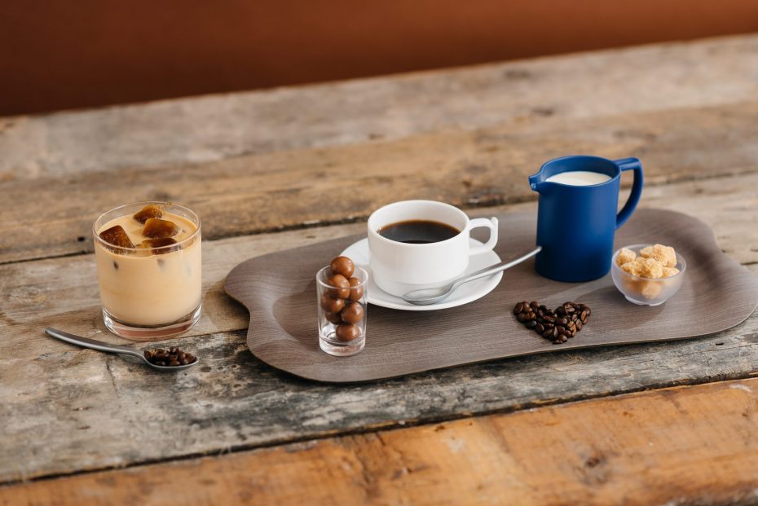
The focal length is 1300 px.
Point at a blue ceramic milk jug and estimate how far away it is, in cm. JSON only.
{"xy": [581, 213], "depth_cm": 116.4}
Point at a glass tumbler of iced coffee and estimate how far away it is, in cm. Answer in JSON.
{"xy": [149, 269], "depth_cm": 107.9}
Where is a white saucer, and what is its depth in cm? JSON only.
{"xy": [451, 301], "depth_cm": 112.4}
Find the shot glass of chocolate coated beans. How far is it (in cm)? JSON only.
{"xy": [341, 307], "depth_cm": 107.5}
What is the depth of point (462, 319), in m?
1.129
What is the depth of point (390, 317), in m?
1.133
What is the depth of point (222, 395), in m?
1.047
